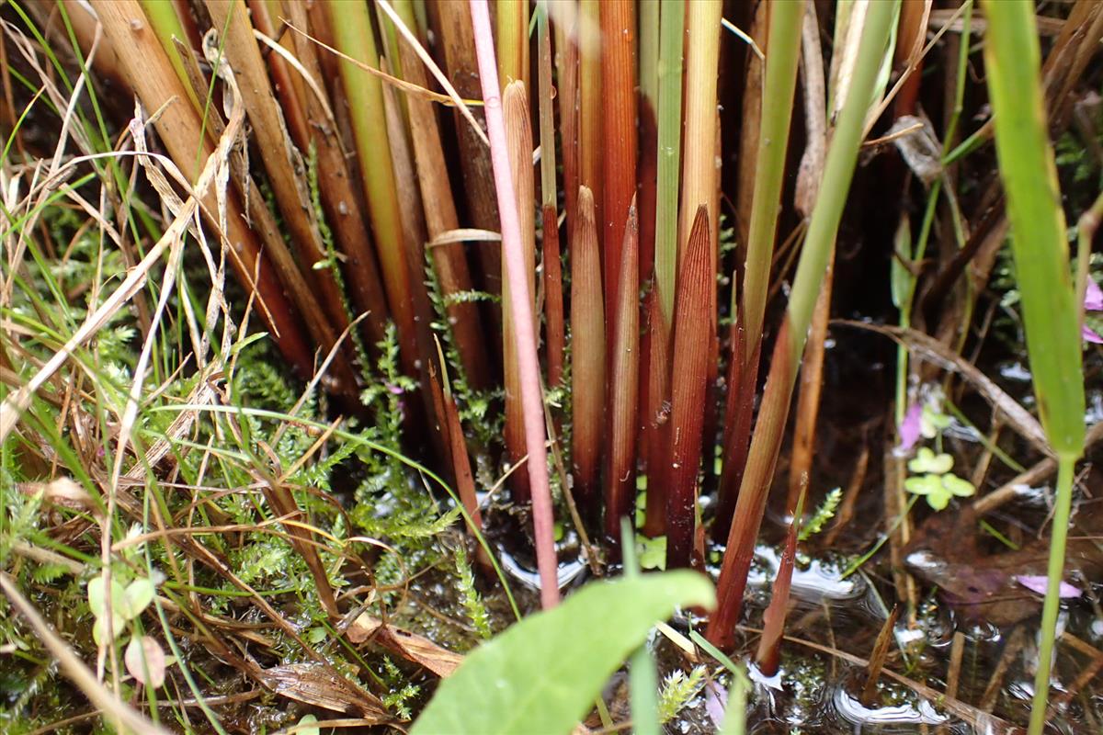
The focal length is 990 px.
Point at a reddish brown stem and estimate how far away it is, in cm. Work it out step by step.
Pixel: (689, 390)
Edge pixels: (676, 565), (702, 205)
Apparent size = √((702 - 676)² + (565 - 205)²) = 361 px
True size ≈ 4.7 cm
Distance = focal length · true size / apparent size = 990 · 4.7 / 361 = 12.9 cm
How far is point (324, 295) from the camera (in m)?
0.156
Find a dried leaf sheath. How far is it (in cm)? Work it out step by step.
Pixel: (528, 250)
Edge pixels: (515, 498), (522, 82)
Apparent size = √((522 - 515)² + (498 - 82)²) = 416 px
True size ≈ 5.5 cm
Distance = focal length · true size / apparent size = 990 · 5.5 / 416 = 13.1 cm
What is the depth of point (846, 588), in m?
0.151
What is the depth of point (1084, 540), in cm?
14.9
